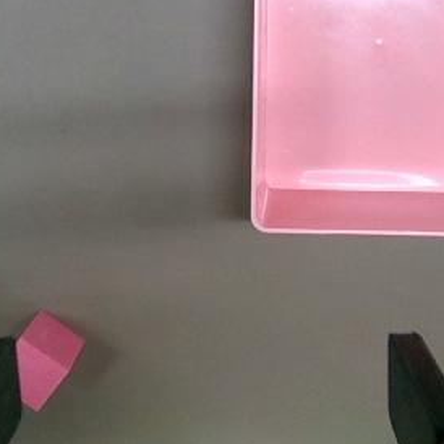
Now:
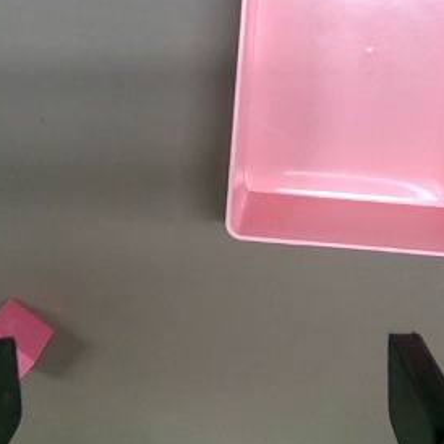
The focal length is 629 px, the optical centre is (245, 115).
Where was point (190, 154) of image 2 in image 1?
[210, 156]
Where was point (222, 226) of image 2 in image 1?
[248, 222]
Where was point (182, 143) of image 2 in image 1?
[202, 145]
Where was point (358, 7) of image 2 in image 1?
[366, 1]
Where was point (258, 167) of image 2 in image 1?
[278, 165]
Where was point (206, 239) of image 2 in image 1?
[232, 235]
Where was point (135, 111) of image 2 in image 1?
[154, 116]
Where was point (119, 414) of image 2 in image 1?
[154, 421]
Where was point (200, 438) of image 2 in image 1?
[236, 440]
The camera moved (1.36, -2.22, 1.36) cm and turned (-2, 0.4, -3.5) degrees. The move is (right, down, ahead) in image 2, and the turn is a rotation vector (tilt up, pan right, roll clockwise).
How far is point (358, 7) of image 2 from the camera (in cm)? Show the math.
Match in image 1: (366, 1)
Lens distortion: small
Without the rotation = (366, 1) rotated by (2, -0.4, 3.5) degrees = (370, -14)
Shift in y = -14 - 7 = -21 px
Pixels from centre = -14 - 115 = -129 px
Depth = (focal length * move down - pixels from centre * move ahead) / shift = (629 * (-2.22) - (-129) * 1.36) / (-21) = (-1396.38 - (-175.44)) / (-21) = -1220.94 / (-21) = 58.1 cm
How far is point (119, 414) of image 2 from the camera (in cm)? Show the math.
Match in image 1: (154, 421)
Lens distortion: small
Without the rotation = (154, 421) rotated by (2, -0.4, 3.5) degrees = (133, 389)
Shift in y = 389 - 414 = -25 px
Pixels from centre = 389 - 115 = 274 px
Depth = (focal length * move down - pixels from centre * move ahead) / shift = (629 * (-2.22) - 274 * 1.36) / (-25) = (-1396.38 - 372.64) / (-25) = -1769.02 / (-25) = 70.8 cm
